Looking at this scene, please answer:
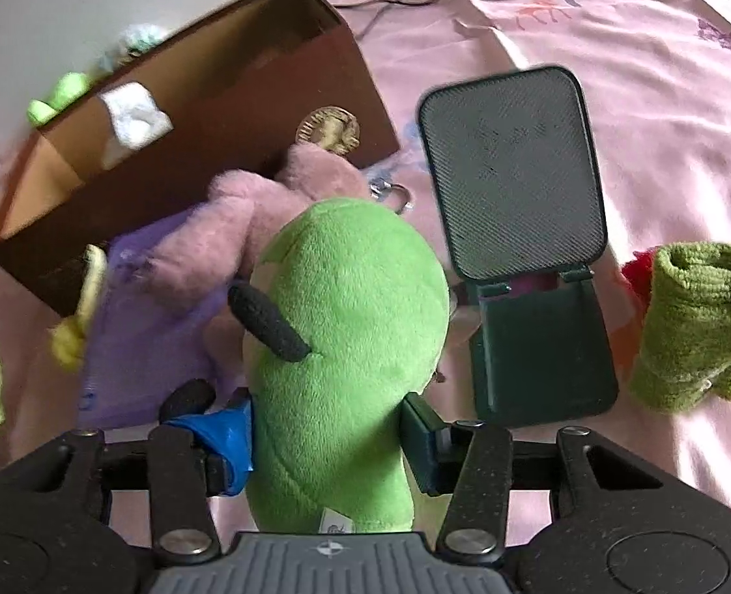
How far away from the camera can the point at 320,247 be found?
0.129 meters

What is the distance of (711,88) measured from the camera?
0.286m

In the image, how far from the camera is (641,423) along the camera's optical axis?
19.3cm

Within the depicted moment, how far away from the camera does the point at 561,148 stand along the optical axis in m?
0.178

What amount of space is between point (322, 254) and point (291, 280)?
1.1 centimetres

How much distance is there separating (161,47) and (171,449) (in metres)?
0.458

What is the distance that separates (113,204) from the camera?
28.7 centimetres

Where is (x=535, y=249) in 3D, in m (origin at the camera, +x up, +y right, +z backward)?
(0.020, 0.072, -0.195)

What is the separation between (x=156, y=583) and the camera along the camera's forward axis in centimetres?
4.7

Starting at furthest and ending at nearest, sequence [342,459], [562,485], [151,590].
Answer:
[342,459]
[562,485]
[151,590]

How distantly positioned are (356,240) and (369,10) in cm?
51.7

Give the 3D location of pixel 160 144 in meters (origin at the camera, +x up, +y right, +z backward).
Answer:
(0.093, -0.125, -0.268)

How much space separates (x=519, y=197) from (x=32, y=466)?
187mm

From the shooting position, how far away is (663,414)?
0.616 ft

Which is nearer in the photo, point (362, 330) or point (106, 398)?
point (362, 330)

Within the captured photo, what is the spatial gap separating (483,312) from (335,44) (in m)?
0.183

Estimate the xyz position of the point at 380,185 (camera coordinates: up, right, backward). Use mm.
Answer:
(78, 11, -338)

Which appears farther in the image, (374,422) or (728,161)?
(728,161)

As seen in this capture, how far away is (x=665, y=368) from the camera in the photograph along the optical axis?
0.171 meters

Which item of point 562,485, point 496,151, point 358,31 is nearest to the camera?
point 562,485

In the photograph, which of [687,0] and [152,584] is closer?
[152,584]

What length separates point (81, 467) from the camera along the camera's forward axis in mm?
67

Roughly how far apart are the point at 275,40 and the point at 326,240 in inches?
15.81
